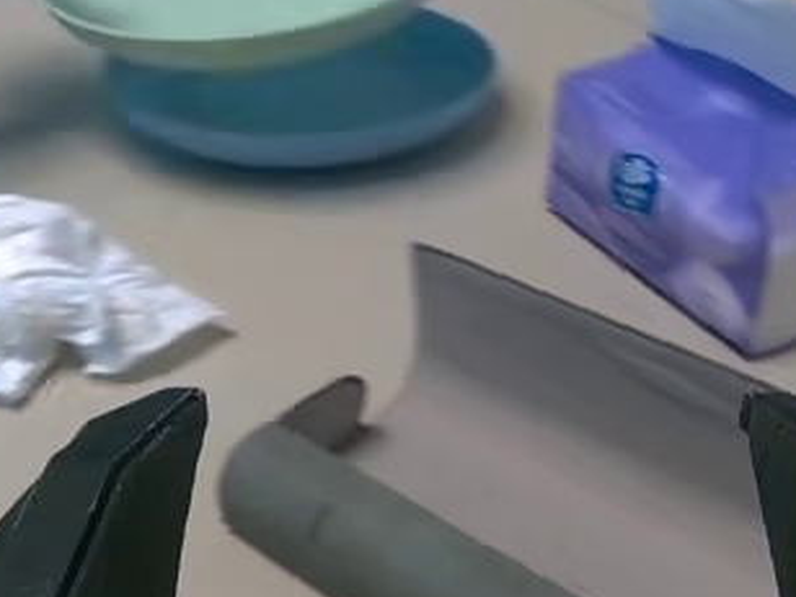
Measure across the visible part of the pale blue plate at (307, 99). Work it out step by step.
Real span ≈ 17.2 cm
Edges: (129, 128), (496, 70)
Apparent span = sqrt((496 - 129)^2 + (128 - 70)^2) = 372 px
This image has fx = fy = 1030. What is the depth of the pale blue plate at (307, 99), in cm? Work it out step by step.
Depth = focal length * real span / apparent span = 1030 * 17.2 / 372 = 47.6 cm
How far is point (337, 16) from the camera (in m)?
0.40
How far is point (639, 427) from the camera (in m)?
0.27
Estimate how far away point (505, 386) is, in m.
0.29
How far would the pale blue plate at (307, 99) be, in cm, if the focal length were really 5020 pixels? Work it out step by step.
Depth = focal length * real span / apparent span = 5020 * 17.2 / 372 = 232.1 cm
